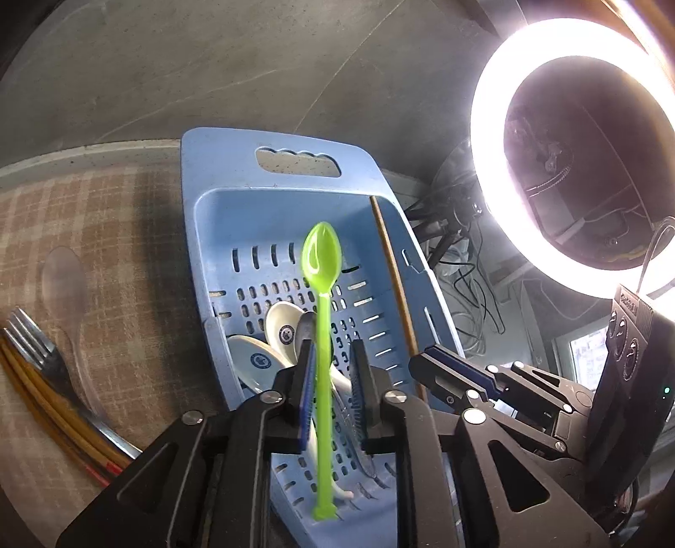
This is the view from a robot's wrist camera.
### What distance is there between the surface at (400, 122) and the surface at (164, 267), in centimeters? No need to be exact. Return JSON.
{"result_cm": 36}

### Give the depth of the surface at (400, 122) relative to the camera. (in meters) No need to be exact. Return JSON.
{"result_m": 0.33}

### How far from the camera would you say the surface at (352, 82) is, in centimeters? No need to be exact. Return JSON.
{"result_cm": 24}

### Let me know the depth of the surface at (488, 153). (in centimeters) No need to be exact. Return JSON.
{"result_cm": 18}

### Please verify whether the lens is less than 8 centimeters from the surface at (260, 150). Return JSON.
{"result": false}

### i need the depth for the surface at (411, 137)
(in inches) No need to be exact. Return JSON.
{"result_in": 15}

